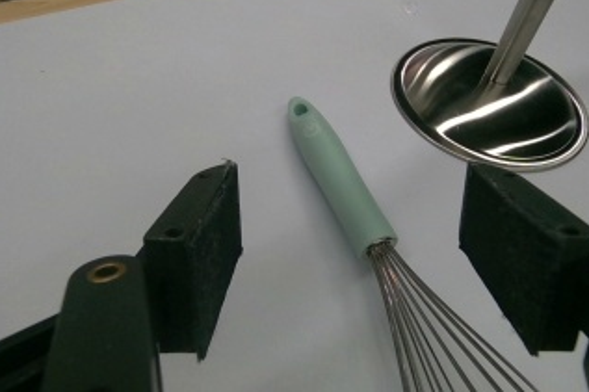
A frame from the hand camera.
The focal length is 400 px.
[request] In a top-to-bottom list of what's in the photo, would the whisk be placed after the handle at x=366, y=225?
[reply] yes
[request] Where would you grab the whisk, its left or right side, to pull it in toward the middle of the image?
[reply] left
